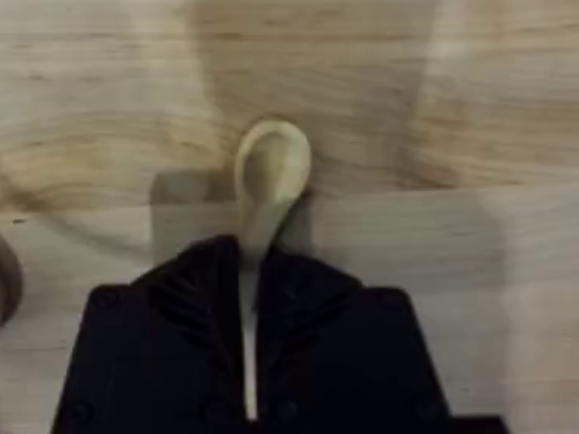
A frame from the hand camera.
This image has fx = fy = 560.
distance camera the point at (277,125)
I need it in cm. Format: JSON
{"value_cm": 18.2}
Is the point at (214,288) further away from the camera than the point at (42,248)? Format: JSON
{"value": false}
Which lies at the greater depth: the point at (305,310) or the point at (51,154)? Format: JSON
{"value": "point at (51,154)"}
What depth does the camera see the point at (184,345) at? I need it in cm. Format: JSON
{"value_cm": 13.5}
